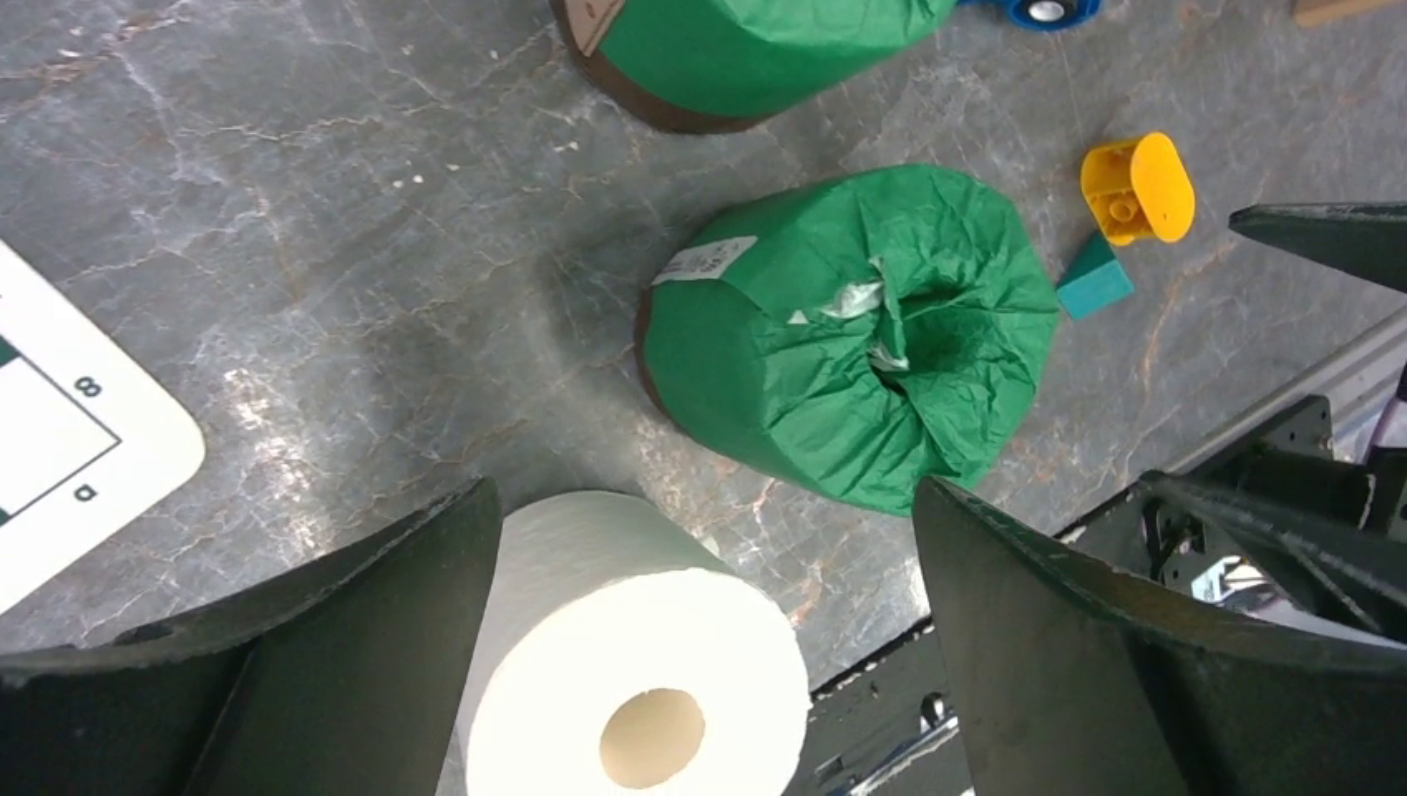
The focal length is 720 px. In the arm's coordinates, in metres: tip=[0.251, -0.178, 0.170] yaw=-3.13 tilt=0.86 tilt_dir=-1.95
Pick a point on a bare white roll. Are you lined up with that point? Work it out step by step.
Bare white roll: at (637, 695)
Going straight down, the gripper lands at: (551, 409)
Gap right in the picture ~ 0.008 m
Gap up in the picture ~ -0.084 m
Picture right, in the arm's axes = (cos(yaw), sin(yaw)) = (cos(-3.13), sin(-3.13)) = (-1.000, -0.012)
Picture up, in the arm's axes = (-sin(yaw), cos(yaw)) = (0.012, -1.000)
Move = gap right * picture right + gap up * picture up = 0.008 * (-1.000, -0.012) + (-0.084) * (0.012, -1.000) = (-0.009, 0.084) m
Target = tip + move = (0.251, -0.178) + (-0.009, 0.084) = (0.242, -0.094) m
Length of the move = sqrt((-0.009)**2 + 0.084**2) = 0.084 m
Lined up (within 0.02 m)? 0.084 >= 0.02, so no
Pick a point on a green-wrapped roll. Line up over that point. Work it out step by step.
Green-wrapped roll: at (847, 322)
Going straight down, the gripper lands at: (551, 409)
Gap right in the picture ~ 0.063 m
Gap up in the picture ~ 0.034 m
Picture right, in the arm's axes = (cos(yaw), sin(yaw)) = (cos(-3.13), sin(-3.13)) = (-1.000, -0.012)
Picture up, in the arm's axes = (-sin(yaw), cos(yaw)) = (0.012, -1.000)
Move = gap right * picture right + gap up * picture up = 0.063 * (-1.000, -0.012) + 0.034 * (0.012, -1.000) = (-0.063, -0.035) m
Target = tip + move = (0.251, -0.178) + (-0.063, -0.035) = (0.188, -0.213) m
Length of the move = sqrt((-0.063)**2 + (-0.035)**2) = 0.072 m
Lined up before the move (within 0.02 m)? 0.072 >= 0.02, so no
